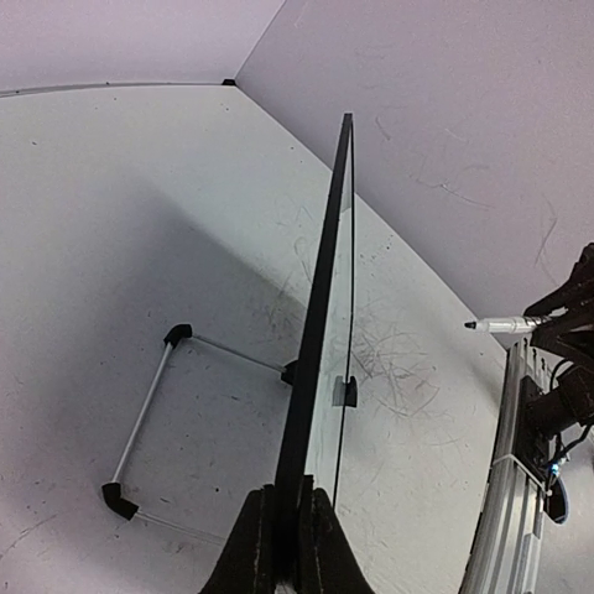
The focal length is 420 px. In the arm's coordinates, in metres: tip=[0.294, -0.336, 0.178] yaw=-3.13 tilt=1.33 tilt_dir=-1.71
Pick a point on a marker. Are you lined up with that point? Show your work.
Marker: pixel (519, 324)
Where the gripper would land if it went straight down: (129, 571)
Error right in the picture ≈ 0.145 m
Error up in the picture ≈ 0.115 m
Picture right, in the arm's axes = (cos(yaw), sin(yaw)) = (cos(-3.13), sin(-3.13)) = (-1.000, -0.012)
Picture up, in the arm's axes = (-sin(yaw), cos(yaw)) = (0.012, -1.000)
Move = error right × picture right + error up × picture up = 0.145 × (-1.000, -0.012) + 0.115 × (0.012, -1.000) = (-0.144, -0.117) m
Target = tip + move = (0.294, -0.336) + (-0.144, -0.117) = (0.150, -0.453) m
Distance to move = √((-0.144)² + (-0.117)²) = 0.186 m
Lined up (within 0.02 m)? 0.186 ≥ 0.02, so no
